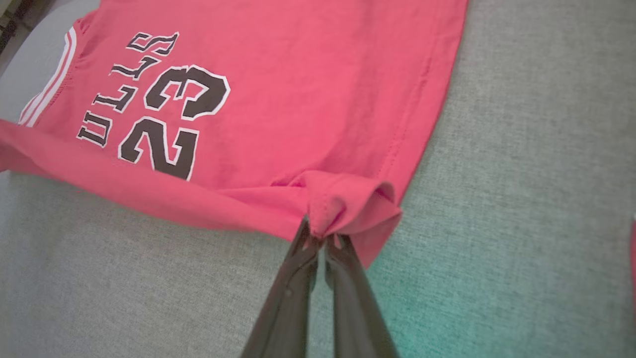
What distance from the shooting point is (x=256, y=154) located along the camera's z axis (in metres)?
0.151

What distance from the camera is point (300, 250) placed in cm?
8.2

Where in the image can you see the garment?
[164, 198]

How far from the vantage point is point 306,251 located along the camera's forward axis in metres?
0.081

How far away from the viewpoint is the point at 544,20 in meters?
0.132

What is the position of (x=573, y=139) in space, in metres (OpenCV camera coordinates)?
(0.122, -0.028, 0.111)

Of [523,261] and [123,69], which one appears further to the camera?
[123,69]

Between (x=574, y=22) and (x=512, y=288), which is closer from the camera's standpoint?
(x=512, y=288)

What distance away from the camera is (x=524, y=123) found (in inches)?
4.66

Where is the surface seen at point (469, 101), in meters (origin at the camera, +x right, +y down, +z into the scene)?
(0.081, -0.052, 0.128)

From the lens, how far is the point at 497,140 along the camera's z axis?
119 millimetres

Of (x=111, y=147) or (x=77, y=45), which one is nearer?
(x=111, y=147)

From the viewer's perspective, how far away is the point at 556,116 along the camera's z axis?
11.6 cm

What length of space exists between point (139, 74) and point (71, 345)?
0.227m

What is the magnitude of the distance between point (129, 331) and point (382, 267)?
17.2 centimetres

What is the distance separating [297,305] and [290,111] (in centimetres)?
12.2

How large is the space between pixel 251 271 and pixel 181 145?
0.103m

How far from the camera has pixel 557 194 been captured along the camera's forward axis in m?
0.108
